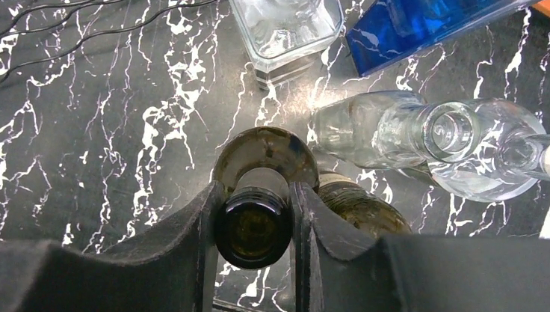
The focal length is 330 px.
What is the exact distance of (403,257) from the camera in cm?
3.6

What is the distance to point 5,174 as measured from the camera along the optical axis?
0.397 meters

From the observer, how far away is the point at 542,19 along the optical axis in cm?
40.2

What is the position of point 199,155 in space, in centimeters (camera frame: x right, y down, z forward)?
(-9.3, -0.1, 40.3)

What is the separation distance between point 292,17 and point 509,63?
36.6 centimetres

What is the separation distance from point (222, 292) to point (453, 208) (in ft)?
1.051

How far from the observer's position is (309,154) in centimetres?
21.3

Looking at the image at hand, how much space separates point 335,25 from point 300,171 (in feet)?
0.316

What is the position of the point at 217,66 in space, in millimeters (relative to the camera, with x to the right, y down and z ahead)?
(-71, -108, 393)

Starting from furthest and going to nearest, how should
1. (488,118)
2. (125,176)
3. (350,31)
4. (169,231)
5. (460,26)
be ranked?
(125,176) → (350,31) → (488,118) → (460,26) → (169,231)

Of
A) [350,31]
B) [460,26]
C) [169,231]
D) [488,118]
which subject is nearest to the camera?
[169,231]

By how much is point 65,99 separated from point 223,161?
292mm

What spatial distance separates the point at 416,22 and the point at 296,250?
0.664ft

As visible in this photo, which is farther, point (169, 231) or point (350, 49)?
point (350, 49)

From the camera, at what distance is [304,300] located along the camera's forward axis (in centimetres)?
9.9

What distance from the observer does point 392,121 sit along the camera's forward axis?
186 mm

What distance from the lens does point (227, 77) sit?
395 mm

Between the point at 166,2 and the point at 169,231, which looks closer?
the point at 169,231

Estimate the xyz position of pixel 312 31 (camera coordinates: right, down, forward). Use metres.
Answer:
(0.023, -0.077, 0.199)

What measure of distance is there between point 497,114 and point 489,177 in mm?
50

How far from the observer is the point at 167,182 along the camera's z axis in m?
0.405

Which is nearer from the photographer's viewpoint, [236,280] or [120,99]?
[120,99]

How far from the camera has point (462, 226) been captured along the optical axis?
1.392 ft
